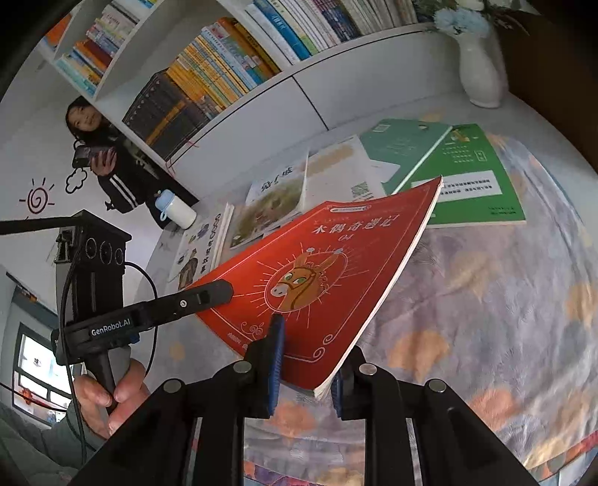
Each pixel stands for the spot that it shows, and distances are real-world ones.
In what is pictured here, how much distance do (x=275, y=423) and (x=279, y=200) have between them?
1.183 feet

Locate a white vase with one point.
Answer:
(480, 71)

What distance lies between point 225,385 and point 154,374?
455 mm

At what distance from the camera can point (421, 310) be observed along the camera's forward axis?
0.659 ft

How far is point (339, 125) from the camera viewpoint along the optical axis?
488mm

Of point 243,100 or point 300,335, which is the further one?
point 243,100

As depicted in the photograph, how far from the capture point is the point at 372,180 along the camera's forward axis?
0.32 m

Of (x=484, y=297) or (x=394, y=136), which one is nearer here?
(x=484, y=297)

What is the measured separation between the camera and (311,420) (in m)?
0.20

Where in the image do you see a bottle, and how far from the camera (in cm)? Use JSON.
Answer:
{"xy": [176, 209], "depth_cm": 63.0}

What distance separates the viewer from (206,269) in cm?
44.2

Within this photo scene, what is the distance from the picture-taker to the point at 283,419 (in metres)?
0.21

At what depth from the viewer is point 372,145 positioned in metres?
0.37

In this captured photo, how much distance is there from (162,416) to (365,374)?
7.6 centimetres

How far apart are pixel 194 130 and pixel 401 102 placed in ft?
1.83

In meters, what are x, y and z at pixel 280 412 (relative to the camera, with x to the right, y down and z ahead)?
(-0.023, 0.170, 0.217)

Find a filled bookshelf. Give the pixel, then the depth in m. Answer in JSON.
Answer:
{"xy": [210, 74], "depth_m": 0.415}

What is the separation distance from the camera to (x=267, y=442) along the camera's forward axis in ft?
0.66

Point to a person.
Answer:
(104, 156)

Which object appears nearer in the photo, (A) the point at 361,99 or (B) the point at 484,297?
(B) the point at 484,297

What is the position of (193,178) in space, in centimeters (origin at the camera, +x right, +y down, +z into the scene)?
(-35.7, -27.1, 67.6)
